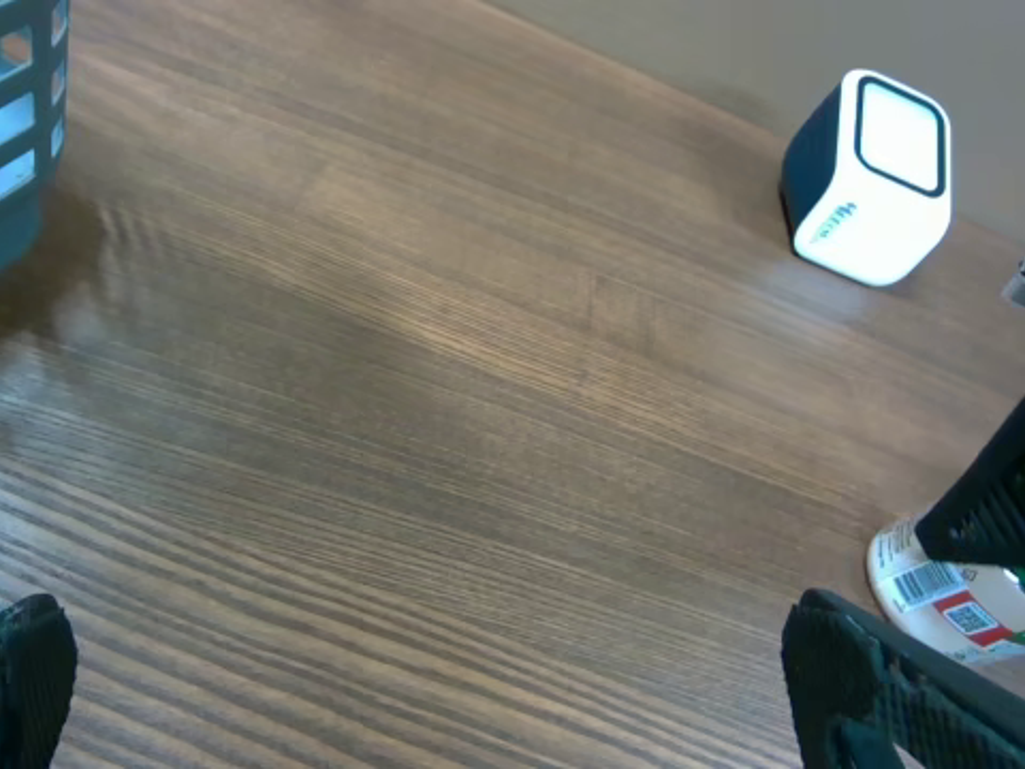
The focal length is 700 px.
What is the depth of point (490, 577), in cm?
26.3
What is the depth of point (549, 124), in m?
0.473
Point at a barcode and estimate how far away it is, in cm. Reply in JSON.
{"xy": [932, 579], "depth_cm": 29.4}
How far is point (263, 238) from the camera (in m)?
0.327
